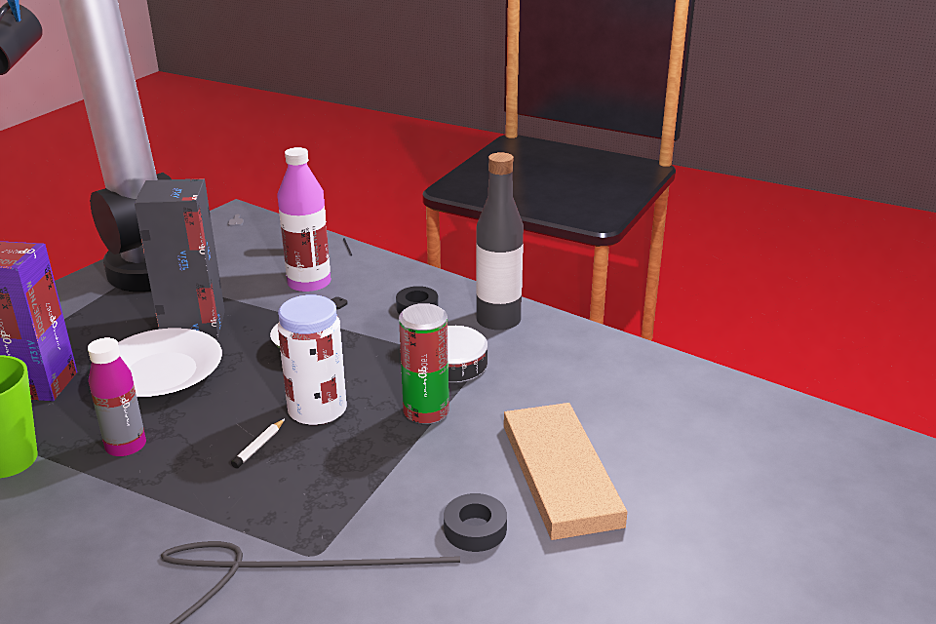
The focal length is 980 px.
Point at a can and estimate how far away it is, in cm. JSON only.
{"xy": [424, 363], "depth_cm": 106.7}
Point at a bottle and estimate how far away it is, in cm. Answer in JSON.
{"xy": [499, 250], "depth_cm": 123.0}
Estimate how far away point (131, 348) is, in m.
1.231
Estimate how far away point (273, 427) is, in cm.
109.6
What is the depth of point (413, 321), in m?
1.053
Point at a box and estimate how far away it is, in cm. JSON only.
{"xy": [564, 472], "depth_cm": 100.8}
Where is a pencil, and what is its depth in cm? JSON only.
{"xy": [256, 445], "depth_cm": 107.1}
